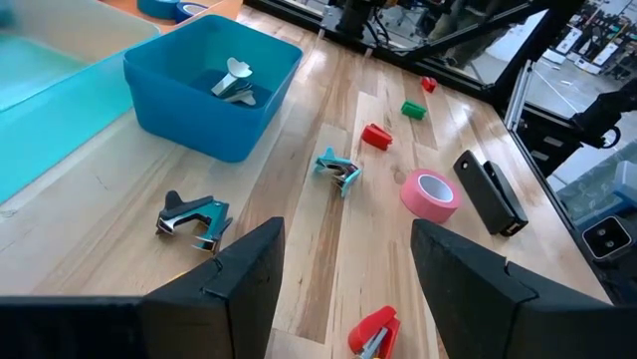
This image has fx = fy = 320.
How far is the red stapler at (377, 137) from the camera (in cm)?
41.9
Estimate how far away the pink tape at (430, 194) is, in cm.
34.2
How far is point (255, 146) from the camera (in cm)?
34.6
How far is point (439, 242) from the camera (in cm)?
8.7
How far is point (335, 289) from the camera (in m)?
0.251
